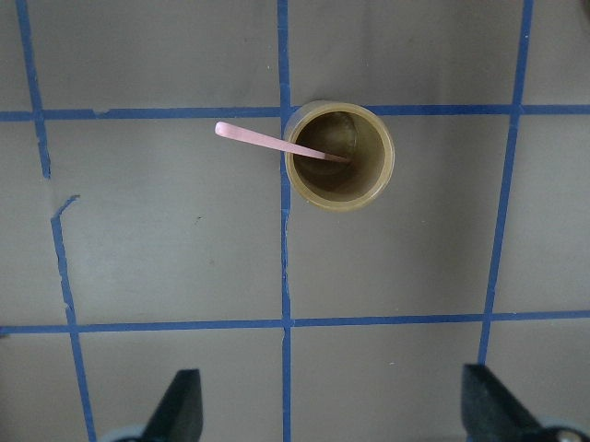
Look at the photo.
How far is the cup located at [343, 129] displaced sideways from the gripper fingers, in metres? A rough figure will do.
0.03 m right to line up with the cup located at [343, 129].
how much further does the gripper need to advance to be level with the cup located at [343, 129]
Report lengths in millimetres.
It's 275 mm.
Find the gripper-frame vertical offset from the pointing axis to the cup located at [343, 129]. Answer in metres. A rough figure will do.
The TCP, moving up or down in the gripper frame to center on the cup located at [343, 129], needs to go 0.12 m up.
